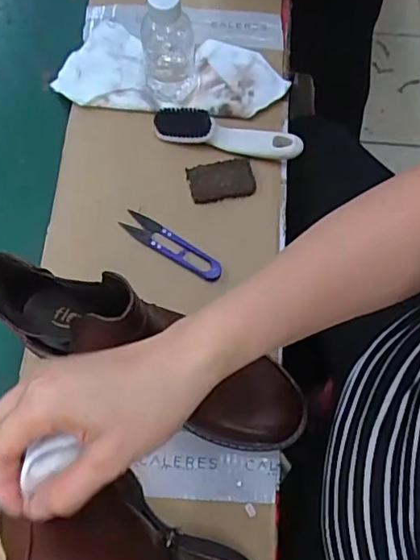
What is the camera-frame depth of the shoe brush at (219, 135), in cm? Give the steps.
Edges: (153, 120), (303, 148)
Physical size across the line of sight ≈ 16.8 cm
Size in the image = √((303 − 153)² + (148 − 120)²) = 153 px
Focal length ≈ 550 px
Distance = focal length × physical size / size in the image = 550 × 16.8 / 153 = 60.4 cm
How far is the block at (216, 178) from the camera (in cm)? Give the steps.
Edges: (189, 188), (254, 175)
Physical size across the line of sight ≈ 7.2 cm
Size in the image = √((254 − 189)² + (188 − 175)²) = 66 px
Distance = focal length × physical size / size in the image = 550 × 7.2 / 66 = 60.0 cm
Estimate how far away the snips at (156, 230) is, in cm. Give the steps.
Edges: (120, 222), (218, 281)
Physical size across the line of sight ≈ 11.9 cm
Size in the image = √((218 − 120)² + (281 − 222)²) = 114 px
Distance = focal length × physical size / size in the image = 550 × 11.9 / 114 = 57.4 cm
